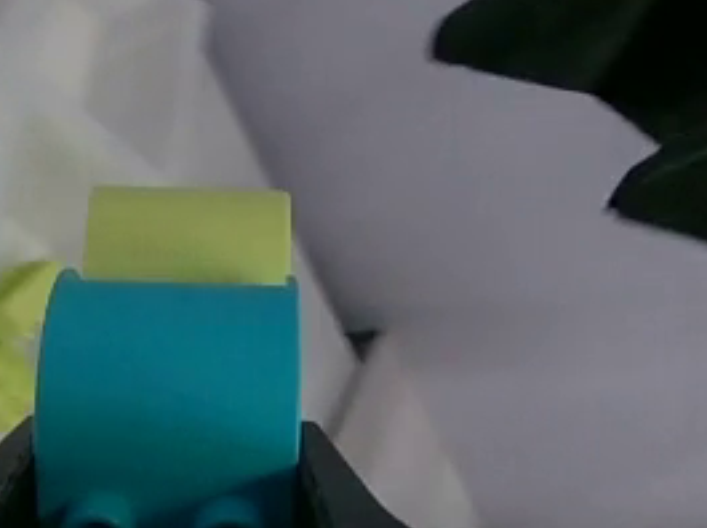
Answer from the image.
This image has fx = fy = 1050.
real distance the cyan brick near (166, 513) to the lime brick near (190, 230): 4.4 centimeters
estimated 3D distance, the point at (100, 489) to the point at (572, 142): 67.9 centimeters
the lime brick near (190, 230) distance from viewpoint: 14.9 centimeters
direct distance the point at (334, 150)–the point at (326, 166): 1.6 centimeters
